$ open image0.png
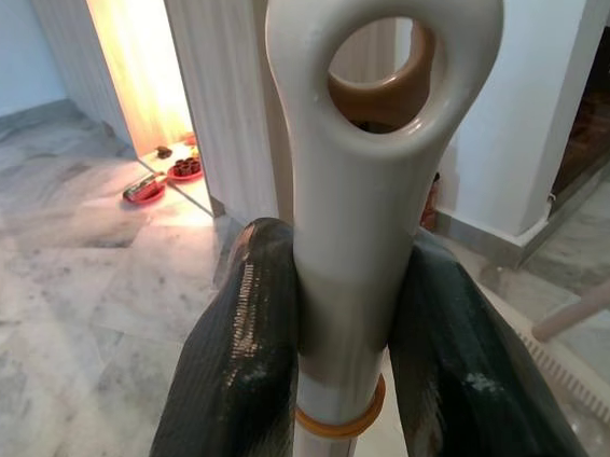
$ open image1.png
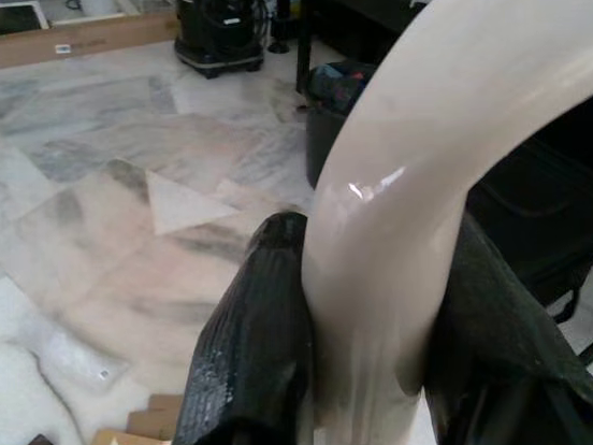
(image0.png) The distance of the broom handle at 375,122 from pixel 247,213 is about 1.204 m.
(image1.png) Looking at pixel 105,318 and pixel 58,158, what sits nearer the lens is pixel 105,318.
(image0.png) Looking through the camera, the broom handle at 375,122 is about 0.064 m away.
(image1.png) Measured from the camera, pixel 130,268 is 0.943 m away.
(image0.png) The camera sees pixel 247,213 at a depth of 1.255 m.
